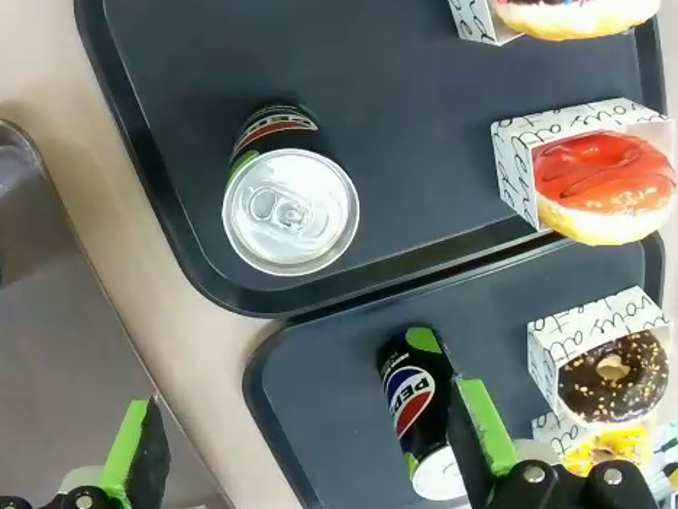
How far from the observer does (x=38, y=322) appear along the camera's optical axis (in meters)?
0.33

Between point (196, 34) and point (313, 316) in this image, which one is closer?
point (196, 34)

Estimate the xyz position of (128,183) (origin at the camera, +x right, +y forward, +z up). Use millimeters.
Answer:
(-127, 297, 43)

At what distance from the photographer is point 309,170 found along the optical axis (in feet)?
0.61

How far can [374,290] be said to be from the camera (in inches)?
13.49

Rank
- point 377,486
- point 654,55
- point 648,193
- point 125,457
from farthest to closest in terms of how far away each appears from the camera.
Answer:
point 377,486 > point 654,55 > point 648,193 > point 125,457

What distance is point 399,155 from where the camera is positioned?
0.31 meters

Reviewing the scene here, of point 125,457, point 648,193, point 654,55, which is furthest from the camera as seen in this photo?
point 654,55

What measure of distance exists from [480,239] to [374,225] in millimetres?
73

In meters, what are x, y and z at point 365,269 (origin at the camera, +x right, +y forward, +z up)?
(0.018, 0.341, -0.009)

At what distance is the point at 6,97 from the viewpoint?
0.26m

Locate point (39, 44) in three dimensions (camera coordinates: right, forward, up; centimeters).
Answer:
(-17.0, 25.0, 12.2)

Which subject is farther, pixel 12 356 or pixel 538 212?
pixel 12 356

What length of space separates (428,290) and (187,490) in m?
0.28

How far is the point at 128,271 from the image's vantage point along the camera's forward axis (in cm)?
32.3

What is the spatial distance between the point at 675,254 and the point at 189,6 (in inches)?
16.03

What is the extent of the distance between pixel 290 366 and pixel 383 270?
10.0 cm

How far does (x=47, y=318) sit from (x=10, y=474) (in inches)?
8.19

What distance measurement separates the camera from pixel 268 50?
10.69 inches

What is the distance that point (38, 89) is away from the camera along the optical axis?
10.31 inches

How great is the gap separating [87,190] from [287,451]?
25.7 cm

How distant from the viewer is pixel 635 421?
12.59 inches

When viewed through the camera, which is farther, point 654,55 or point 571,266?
point 571,266
